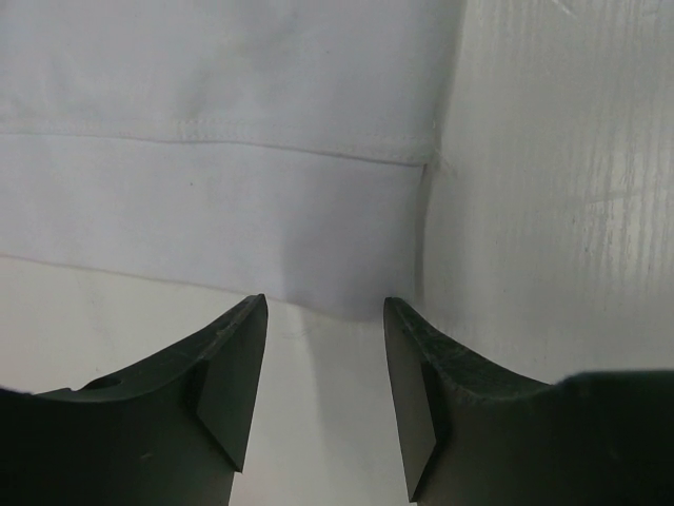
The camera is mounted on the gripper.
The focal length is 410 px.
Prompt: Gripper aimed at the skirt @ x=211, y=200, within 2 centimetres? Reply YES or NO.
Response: NO

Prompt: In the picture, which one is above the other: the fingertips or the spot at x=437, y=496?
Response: the fingertips

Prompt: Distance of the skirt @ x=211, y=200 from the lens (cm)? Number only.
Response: 17.5

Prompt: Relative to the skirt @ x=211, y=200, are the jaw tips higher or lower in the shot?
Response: lower

